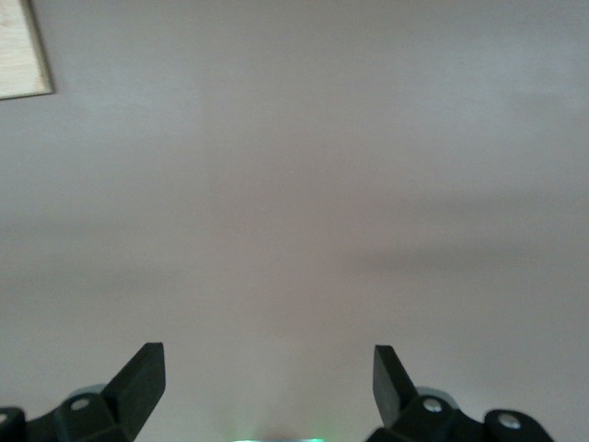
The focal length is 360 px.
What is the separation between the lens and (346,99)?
530 millimetres

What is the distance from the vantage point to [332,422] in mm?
680

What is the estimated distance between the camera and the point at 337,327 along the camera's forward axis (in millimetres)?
627

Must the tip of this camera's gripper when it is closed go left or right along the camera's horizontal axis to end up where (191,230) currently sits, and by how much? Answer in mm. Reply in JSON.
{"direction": "left", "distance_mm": 160}

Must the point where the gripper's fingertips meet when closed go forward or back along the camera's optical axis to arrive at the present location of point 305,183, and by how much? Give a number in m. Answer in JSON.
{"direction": "forward", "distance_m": 0.398}

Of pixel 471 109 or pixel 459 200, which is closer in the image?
pixel 471 109

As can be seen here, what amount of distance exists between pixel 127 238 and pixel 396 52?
50.7 centimetres

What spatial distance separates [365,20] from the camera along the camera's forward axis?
0.50 meters

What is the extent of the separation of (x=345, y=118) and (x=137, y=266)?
0.42m

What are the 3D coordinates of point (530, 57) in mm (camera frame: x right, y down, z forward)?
(341, -241, 515)

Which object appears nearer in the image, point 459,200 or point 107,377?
point 459,200

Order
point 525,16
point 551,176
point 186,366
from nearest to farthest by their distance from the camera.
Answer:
point 525,16 → point 551,176 → point 186,366

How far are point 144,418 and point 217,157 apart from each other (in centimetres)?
46.1

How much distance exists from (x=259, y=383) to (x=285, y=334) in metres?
0.11

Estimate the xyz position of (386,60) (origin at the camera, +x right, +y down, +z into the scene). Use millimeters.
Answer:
(131, -236, 515)

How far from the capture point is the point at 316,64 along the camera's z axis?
1.695ft

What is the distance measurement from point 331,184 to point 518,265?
0.35 m

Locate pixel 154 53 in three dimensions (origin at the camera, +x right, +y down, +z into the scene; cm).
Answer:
(-20.7, -24.4, 51.2)

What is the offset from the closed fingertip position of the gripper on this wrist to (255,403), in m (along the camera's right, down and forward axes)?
(-0.067, 0.282, 0.504)

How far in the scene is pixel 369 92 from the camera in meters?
0.53

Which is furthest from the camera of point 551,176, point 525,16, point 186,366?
point 186,366

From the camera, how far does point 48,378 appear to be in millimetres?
650

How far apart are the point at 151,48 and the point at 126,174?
191 millimetres

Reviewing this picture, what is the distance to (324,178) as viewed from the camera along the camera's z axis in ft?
1.84

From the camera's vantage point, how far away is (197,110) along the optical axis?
53.3 centimetres

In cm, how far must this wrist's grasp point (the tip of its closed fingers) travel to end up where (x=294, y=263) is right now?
43.2

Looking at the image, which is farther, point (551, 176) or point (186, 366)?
point (186, 366)
